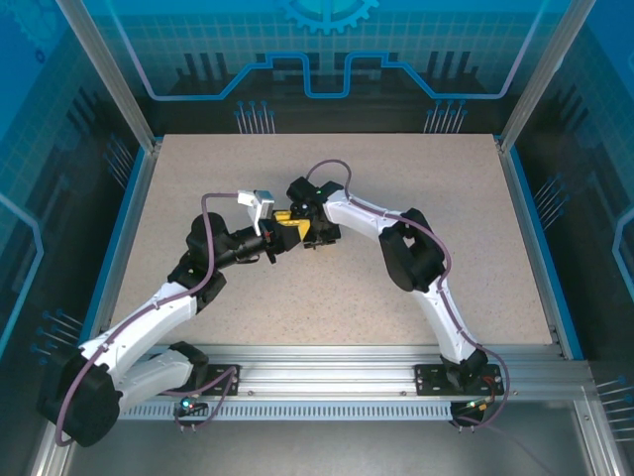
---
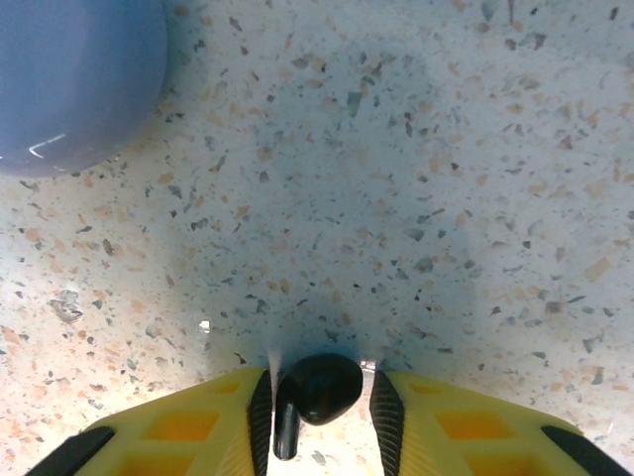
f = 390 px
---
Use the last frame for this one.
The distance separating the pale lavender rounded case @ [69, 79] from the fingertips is 0.079 m.
